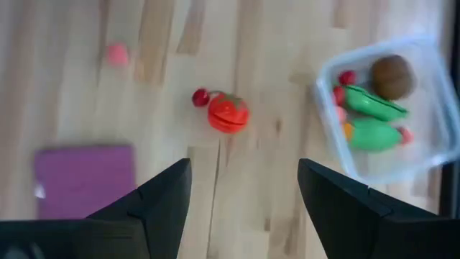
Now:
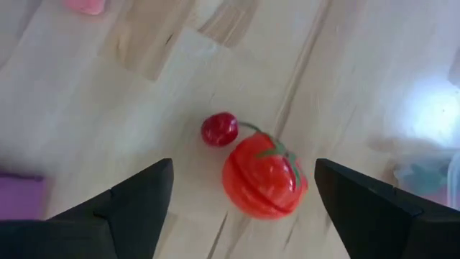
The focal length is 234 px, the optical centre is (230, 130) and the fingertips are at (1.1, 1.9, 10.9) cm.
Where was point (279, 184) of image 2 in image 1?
[234, 113]
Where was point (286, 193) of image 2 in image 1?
[238, 116]
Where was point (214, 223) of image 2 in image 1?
[214, 147]
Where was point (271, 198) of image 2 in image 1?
[232, 120]
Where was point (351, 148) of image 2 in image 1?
[279, 86]
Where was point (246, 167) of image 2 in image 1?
[216, 112]
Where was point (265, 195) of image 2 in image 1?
[229, 120]
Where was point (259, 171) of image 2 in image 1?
[223, 111]
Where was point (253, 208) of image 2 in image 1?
[226, 128]
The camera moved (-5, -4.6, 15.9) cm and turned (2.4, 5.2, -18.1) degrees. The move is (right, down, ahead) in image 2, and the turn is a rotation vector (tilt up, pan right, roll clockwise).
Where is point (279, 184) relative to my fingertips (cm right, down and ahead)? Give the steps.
In image 1: (234, 113)
Lens distortion: small
Corrected for the turn = (234, 113) rotated by (-2.4, -5.2, 18.1) degrees = (217, 121)
Shift in y = 121 - 184 = -63 px
Pixels from centre = 121 - 130 = -9 px
Depth = (focal length * move down - pixels from centre * move ahead) / shift = (234 * (-4.6) - (-9) * 15.9) / (-63) = (-1076.4 - (-143.1)) / (-63) = -933.3 / (-63) = 14.8 cm
Right of the camera = (x - centre x) * depth / focal length = (279 - 230) * 14.8 / 234 = 3.1 cm
Down from the camera = (y - centre y) * depth / focal length = (184 - 130) * 14.8 / 234 = 3.4 cm
Offset = (right, down, depth) - fingertips = (3.1, 3.4, 14.8) - (1.1, 1.9, 10.9) = (2.0, 1.5, 3.9) cm
Between the fingers? no
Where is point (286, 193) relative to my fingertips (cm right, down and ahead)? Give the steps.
In image 1: (238, 116)
Lens distortion: small
Corrected for the turn = (238, 116) rotated by (-2.4, -5.2, 18.1) degrees = (220, 126)
Shift in y = 126 - 193 = -67 px
Pixels from centre = 126 - 130 = -4 px
Depth = (focal length * move down - pixels from centre * move ahead) / shift = (234 * (-4.6) - (-4) * 15.9) / (-67) = (-1076.4 - (-63.6)) / (-67) = -1012.8 / (-67) = 15.1 cm
Right of the camera = (x - centre x) * depth / focal length = (286 - 230) * 15.1 / 234 = 3.6 cm
Down from the camera = (y - centre y) * depth / focal length = (193 - 130) * 15.1 / 234 = 4.1 cm
Offset = (right, down, depth) - fingertips = (3.6, 4.1, 15.1) - (1.1, 1.9, 10.9) = (2.5, 2.2, 4.2) cm
Between the fingers? no
